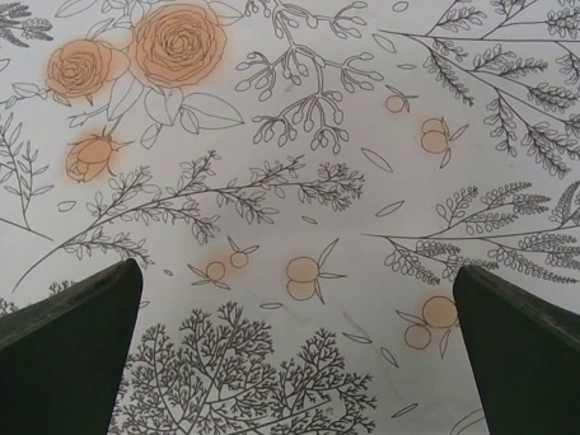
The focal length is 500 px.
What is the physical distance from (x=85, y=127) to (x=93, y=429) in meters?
0.119

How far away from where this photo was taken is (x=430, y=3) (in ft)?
0.631

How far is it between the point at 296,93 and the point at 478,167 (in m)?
0.072

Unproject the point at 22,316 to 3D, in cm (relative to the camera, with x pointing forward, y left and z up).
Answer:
(10.1, 5.3, -2.0)

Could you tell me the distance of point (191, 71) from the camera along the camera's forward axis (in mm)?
196

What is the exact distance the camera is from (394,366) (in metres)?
0.162

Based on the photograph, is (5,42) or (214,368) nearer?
(214,368)

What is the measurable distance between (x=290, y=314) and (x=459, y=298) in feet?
0.184

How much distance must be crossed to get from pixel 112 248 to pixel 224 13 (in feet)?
0.337

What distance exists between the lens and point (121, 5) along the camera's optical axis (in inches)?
8.16

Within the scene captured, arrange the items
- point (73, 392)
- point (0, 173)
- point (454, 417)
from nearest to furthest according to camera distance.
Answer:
point (73, 392) < point (454, 417) < point (0, 173)

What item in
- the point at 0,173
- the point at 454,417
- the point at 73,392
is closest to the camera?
the point at 73,392

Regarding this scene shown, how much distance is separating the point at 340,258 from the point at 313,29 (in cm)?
9.1

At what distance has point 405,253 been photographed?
0.559 feet

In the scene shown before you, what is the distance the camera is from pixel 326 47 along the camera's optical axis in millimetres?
192

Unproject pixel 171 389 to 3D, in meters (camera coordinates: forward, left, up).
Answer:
(0.168, 0.040, -0.058)

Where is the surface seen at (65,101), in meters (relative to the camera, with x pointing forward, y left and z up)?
(0.199, 0.089, 0.046)

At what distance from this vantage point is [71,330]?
4.20 inches

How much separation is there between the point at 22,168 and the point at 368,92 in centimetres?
13.6

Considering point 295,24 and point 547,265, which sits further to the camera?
point 295,24

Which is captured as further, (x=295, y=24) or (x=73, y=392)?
(x=295, y=24)

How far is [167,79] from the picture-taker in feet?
0.644

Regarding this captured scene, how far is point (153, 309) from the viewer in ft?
0.575
